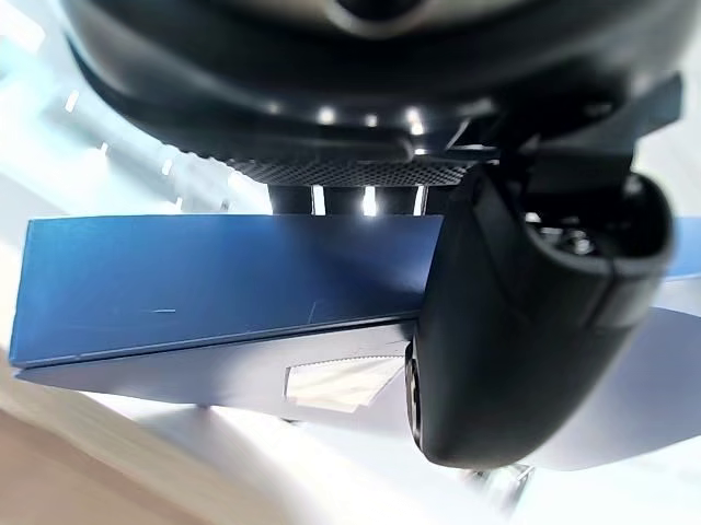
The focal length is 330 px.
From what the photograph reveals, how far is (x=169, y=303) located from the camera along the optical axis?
0.274 feet

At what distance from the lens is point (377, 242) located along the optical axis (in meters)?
0.095

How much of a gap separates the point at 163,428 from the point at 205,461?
0.031 metres

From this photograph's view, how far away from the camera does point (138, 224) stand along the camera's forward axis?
0.093 m

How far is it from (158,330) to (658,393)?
7.81 inches

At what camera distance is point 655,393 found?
0.146 metres

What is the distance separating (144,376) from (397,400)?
0.088m

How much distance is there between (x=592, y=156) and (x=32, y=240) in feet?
0.417

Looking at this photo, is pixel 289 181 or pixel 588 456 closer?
pixel 289 181

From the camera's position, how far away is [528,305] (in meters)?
0.047

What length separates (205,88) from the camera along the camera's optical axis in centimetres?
4.5

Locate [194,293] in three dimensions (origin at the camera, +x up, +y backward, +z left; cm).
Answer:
(-0.4, -8.5, 4.4)

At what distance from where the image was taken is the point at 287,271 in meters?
0.089

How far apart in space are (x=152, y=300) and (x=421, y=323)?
6.8 cm

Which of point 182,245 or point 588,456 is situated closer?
point 182,245

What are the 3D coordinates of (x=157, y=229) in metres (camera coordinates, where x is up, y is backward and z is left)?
(0.014, -0.093, 0.059)

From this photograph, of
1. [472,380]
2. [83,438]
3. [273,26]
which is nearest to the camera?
[273,26]

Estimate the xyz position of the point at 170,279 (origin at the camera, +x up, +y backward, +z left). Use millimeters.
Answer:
(0, -86, 51)

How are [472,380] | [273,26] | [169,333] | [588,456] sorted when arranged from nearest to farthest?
1. [273,26]
2. [472,380]
3. [169,333]
4. [588,456]

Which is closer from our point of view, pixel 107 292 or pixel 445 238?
pixel 445 238

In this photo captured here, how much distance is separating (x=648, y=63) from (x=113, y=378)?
12.8 centimetres

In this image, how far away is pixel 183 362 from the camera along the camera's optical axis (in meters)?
0.087

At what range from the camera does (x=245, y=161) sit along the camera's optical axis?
2.46 inches
